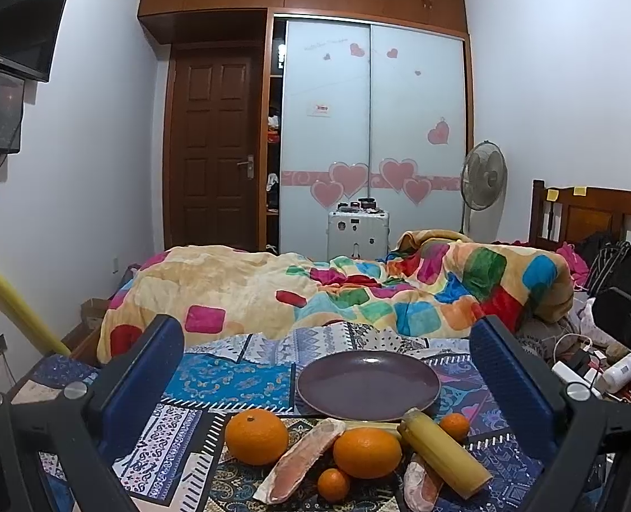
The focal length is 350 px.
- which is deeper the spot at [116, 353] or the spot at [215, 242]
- Farther: the spot at [215, 242]
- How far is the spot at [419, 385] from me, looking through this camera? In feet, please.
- It's 1.5 feet away.
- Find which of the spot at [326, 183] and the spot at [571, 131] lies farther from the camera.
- The spot at [326, 183] is further.
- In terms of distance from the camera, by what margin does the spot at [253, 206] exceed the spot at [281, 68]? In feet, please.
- It's 2.3 feet deeper.
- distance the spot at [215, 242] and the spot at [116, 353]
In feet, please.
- I get 7.4 feet.
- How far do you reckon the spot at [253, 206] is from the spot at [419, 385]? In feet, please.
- 8.4 feet
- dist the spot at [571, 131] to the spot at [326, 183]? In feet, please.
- About 5.2 feet apart.
